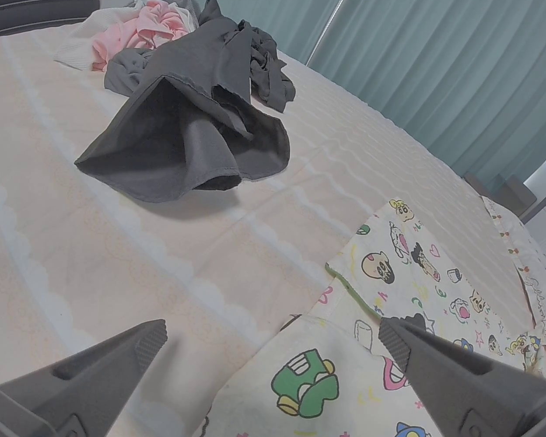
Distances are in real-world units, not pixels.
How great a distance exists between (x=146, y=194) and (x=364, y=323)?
0.214 metres

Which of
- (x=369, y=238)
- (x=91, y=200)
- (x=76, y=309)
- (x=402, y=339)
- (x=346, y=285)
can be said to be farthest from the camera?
(x=369, y=238)

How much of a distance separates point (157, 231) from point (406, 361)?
0.169 meters

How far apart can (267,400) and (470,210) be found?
0.872m

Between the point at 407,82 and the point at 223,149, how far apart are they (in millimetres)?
1438

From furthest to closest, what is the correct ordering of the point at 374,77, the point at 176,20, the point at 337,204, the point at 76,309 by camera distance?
the point at 374,77 > the point at 176,20 > the point at 337,204 > the point at 76,309

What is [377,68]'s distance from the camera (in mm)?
1112

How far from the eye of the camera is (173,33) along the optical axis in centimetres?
32.6

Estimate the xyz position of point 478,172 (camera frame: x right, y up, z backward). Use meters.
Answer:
(1.409, 0.302, -1.199)

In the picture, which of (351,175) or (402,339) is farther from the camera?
(351,175)

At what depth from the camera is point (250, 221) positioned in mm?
203

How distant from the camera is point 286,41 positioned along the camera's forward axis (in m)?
1.225

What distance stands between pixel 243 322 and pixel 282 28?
65.32 inches

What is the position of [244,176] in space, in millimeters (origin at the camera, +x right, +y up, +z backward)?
(-31, 44, -237)

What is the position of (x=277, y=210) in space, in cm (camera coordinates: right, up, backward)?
(0.4, 0.8, -22.7)

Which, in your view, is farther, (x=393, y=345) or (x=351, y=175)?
(x=351, y=175)

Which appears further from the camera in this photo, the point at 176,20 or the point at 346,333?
the point at 176,20

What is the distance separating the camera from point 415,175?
0.547 m

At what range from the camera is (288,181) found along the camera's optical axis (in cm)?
26.8

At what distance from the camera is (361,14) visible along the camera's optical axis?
966mm

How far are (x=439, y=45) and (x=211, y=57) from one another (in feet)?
4.657

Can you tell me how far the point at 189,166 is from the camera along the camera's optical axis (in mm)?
163

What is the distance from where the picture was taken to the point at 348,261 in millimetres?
215
